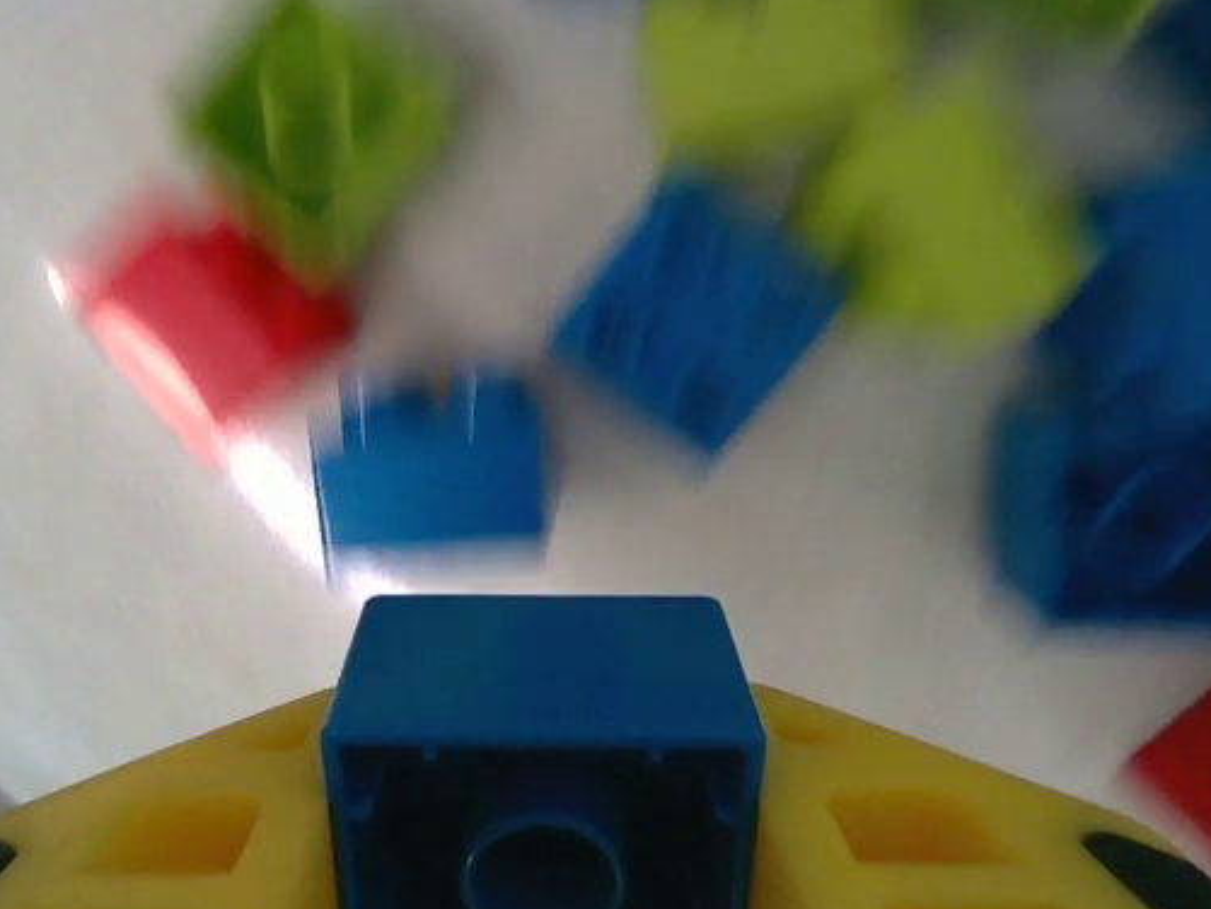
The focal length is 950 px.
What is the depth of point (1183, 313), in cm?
11.9
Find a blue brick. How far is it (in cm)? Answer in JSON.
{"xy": [540, 726], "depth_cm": 6.8}
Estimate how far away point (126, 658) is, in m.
0.171
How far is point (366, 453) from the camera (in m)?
0.131
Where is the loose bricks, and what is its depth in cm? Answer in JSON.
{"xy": [697, 293], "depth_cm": 13.5}
